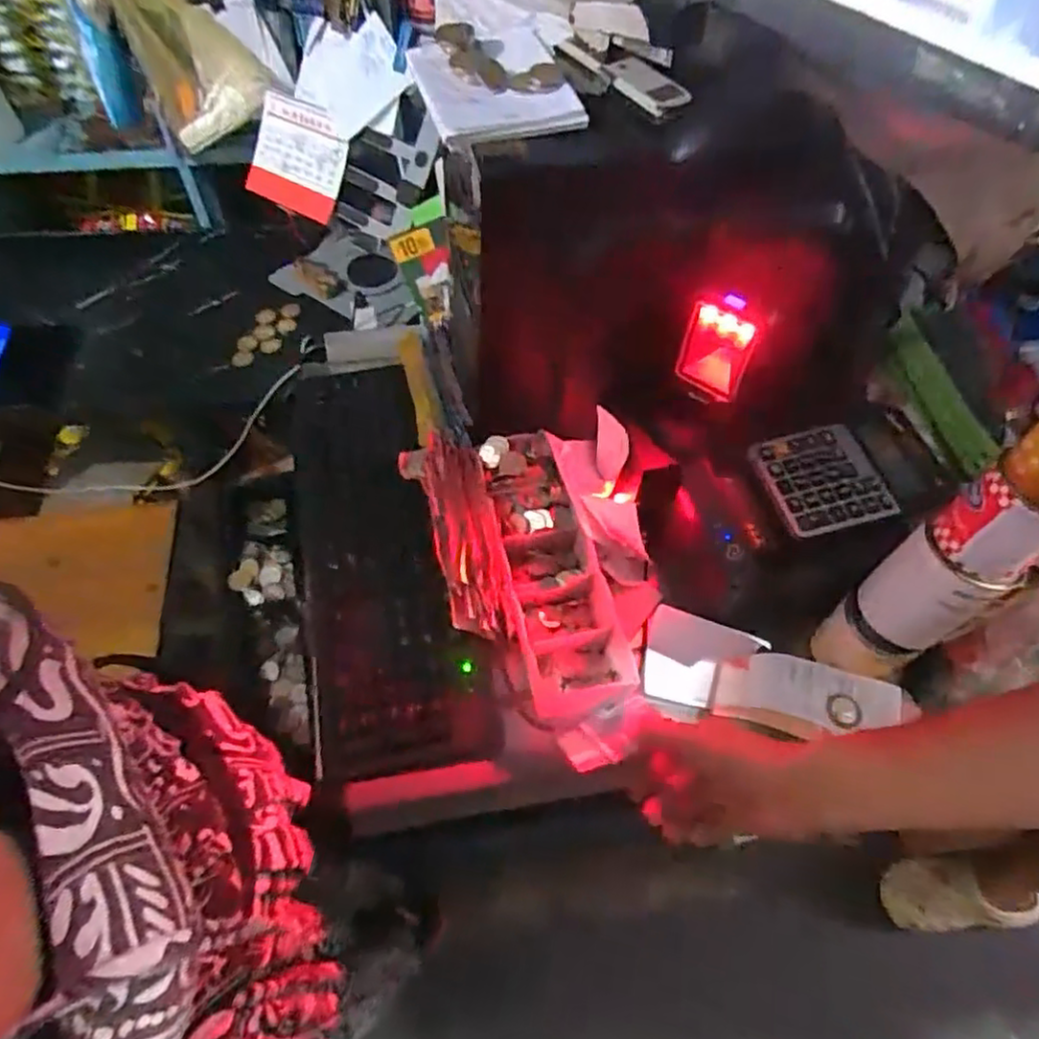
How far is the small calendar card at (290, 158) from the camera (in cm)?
98.5
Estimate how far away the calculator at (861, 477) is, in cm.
59.3
